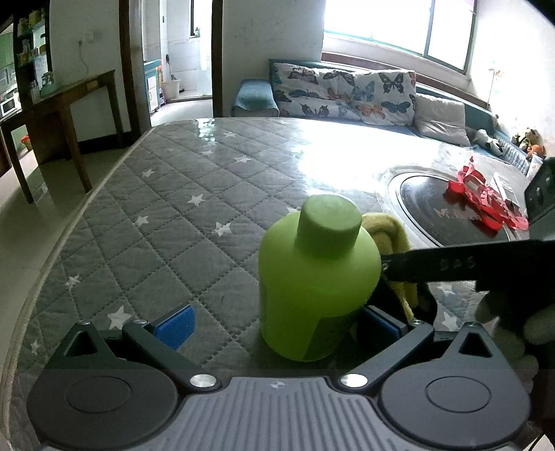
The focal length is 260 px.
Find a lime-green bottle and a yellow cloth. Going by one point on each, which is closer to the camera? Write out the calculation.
Lime-green bottle: pixel (318, 262), depth ≈ 11.4 cm
Yellow cloth: pixel (388, 232), depth ≈ 18.9 cm
Depths: 11.4 < 18.9
Closer: lime-green bottle
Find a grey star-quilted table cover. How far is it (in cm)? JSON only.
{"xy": [170, 230], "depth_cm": 27.0}
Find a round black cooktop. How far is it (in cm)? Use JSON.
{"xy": [446, 217], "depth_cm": 33.3}
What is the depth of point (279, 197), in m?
0.324
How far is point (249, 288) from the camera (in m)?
0.224
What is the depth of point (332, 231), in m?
0.105
